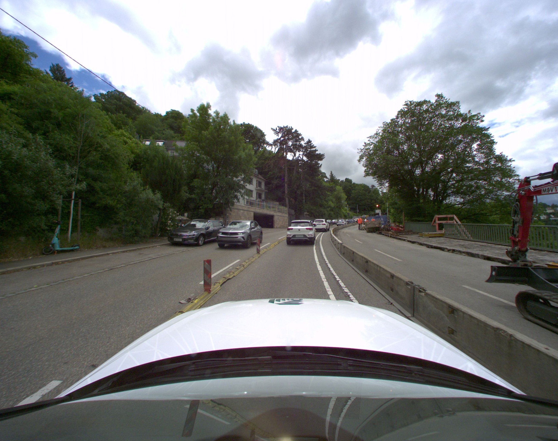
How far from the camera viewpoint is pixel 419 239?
15.1 metres

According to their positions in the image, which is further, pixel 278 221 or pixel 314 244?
pixel 278 221

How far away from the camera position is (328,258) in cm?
828

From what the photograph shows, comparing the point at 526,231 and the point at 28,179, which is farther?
the point at 28,179

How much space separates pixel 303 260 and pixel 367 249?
15.3 ft

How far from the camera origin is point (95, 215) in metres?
10.4

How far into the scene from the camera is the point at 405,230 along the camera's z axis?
76.3ft

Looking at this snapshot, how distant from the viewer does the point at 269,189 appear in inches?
2411

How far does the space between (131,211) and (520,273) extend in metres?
14.3

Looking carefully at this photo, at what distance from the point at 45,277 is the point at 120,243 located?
19.6 ft

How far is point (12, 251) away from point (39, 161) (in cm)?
310

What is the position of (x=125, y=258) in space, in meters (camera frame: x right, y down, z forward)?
(-5.83, 1.42, 7.74)

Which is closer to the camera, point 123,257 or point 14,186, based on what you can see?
point 14,186

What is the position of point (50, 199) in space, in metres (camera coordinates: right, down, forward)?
(-8.26, -0.69, 7.42)

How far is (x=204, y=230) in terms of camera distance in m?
12.1

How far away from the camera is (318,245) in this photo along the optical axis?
41.6ft

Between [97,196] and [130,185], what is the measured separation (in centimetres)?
218

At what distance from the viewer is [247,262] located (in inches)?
288

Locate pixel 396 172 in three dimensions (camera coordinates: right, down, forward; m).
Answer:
(13.10, -5.34, 24.05)

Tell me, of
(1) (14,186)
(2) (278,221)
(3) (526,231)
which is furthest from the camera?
(2) (278,221)

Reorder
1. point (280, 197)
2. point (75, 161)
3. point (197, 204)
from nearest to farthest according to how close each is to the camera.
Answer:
point (75, 161)
point (197, 204)
point (280, 197)

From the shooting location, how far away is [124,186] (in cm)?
1115

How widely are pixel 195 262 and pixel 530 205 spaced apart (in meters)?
9.55
